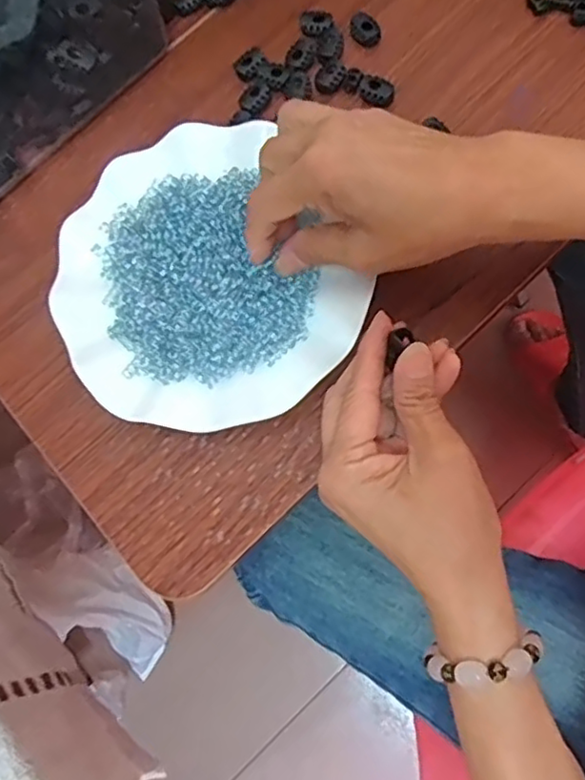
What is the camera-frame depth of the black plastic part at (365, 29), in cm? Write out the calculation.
Edge pixels: (365, 12), (365, 48)
Real span across the line of sight ≈ 2.4 cm
Span in the image = 48 − 12 = 36 px
Focal length ≈ 640 px
Distance from the camera = focal length × real span ÷ span in the image = 640 × 2.4 ÷ 36 = 42.7 cm
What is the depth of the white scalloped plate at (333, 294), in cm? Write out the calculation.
Edge pixels: (116, 158), (282, 415)
Real span across the line of sight ≈ 17.5 cm
Span in the image = √((282 − 116)² + (415 − 158)²) = 306 px
Distance from the camera = focal length × real span ÷ span in the image = 640 × 17.5 ÷ 306 = 36.6 cm
